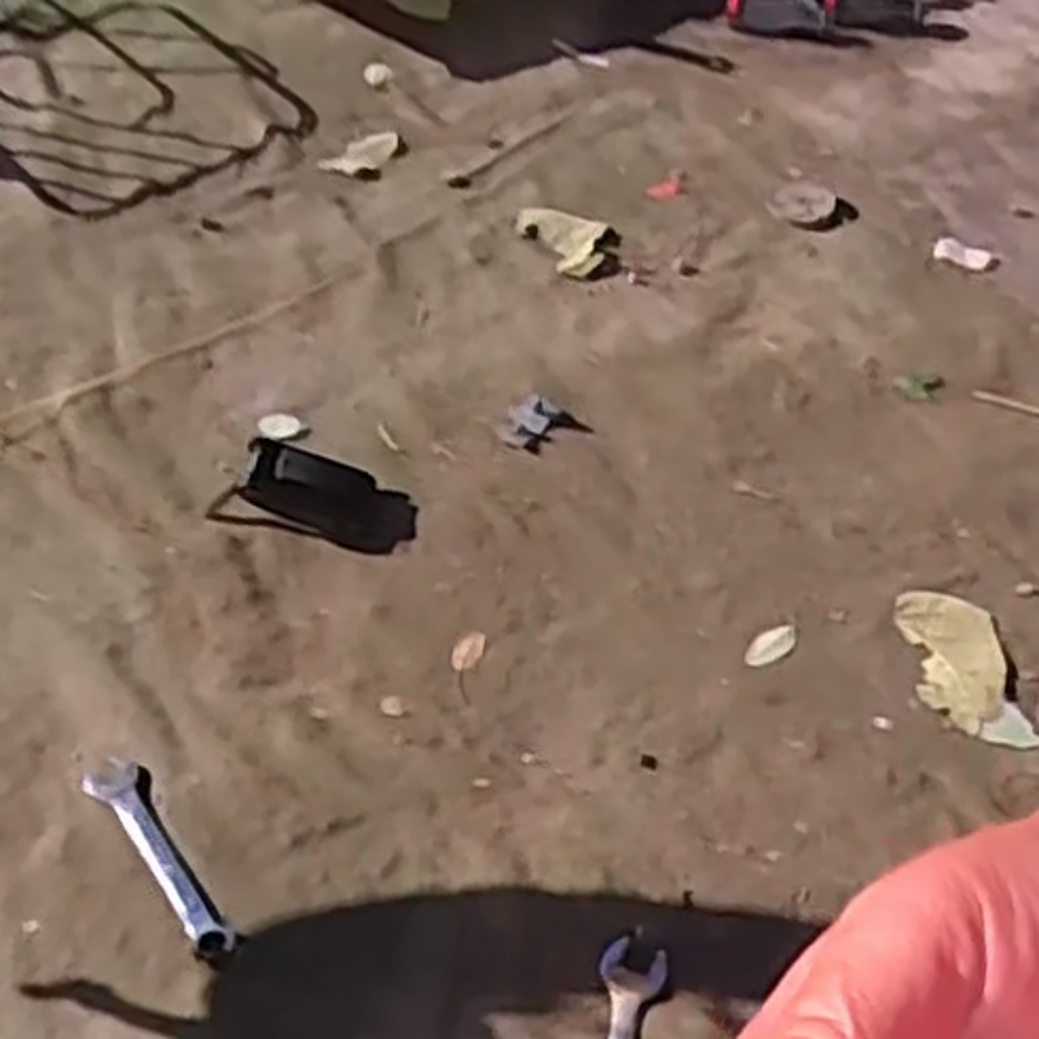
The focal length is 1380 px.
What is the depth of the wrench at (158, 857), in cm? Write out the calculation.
Edge pixels: (105, 764), (234, 951)
Physical size parallel to the image plane ~ 12.8 cm
Size in the image = sqrt((234 - 105)**2 + (951 - 764)**2) = 227 px
Distance from the camera = focal length * physical size / size in the image = 1380 * 12.8 / 227 = 77.8 cm
